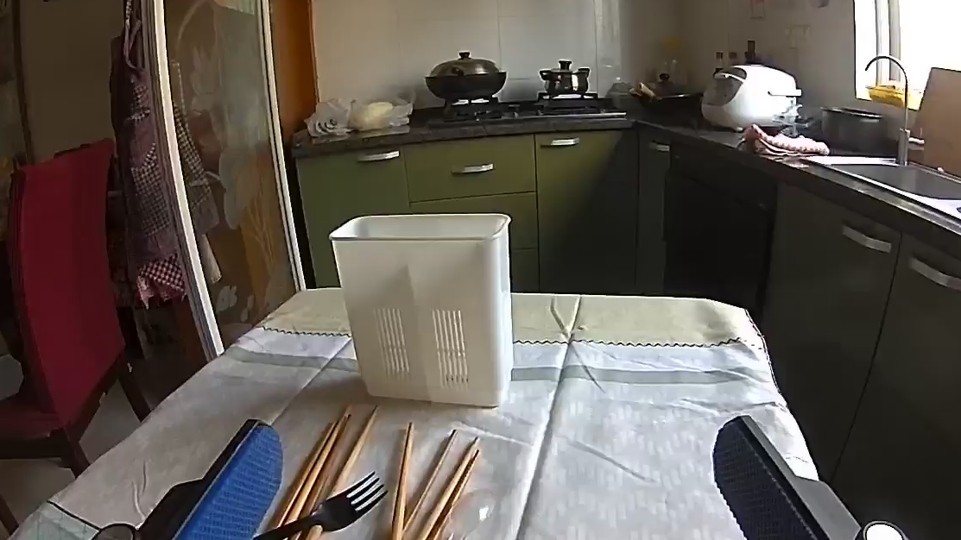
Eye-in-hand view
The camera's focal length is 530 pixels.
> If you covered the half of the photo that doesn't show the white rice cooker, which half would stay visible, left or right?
Right
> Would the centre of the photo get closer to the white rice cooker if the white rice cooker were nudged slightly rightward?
No
